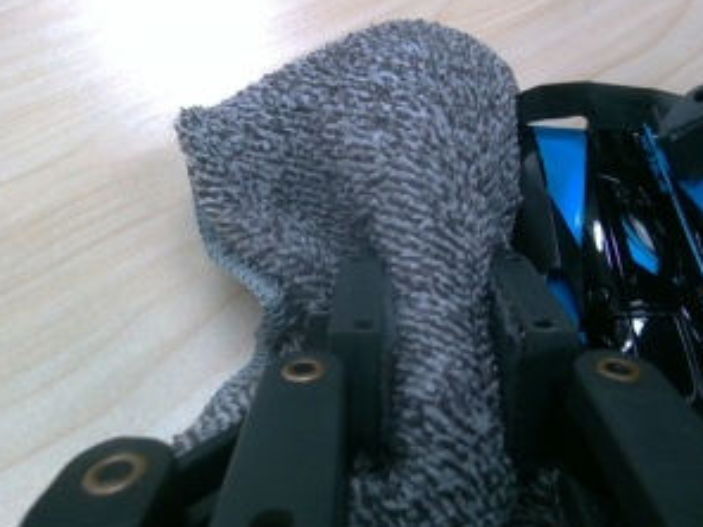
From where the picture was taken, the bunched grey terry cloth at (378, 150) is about 8.5 centimetres away.
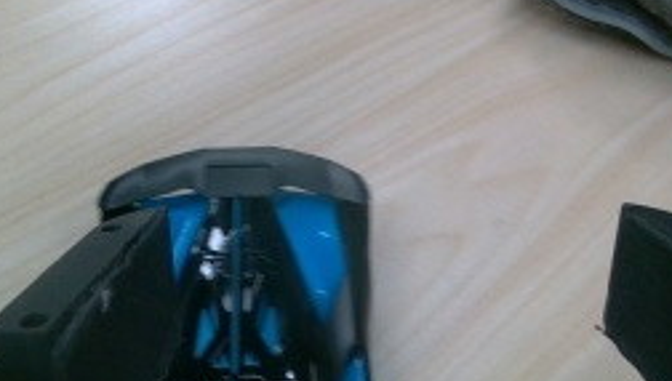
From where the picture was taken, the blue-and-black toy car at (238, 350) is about 12.9 centimetres away.
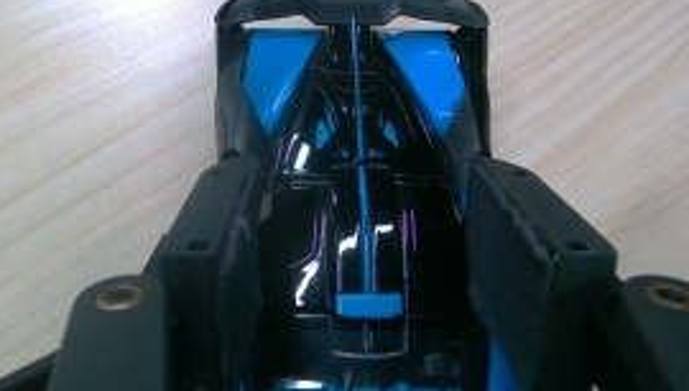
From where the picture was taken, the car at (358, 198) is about 9.2 centimetres away.
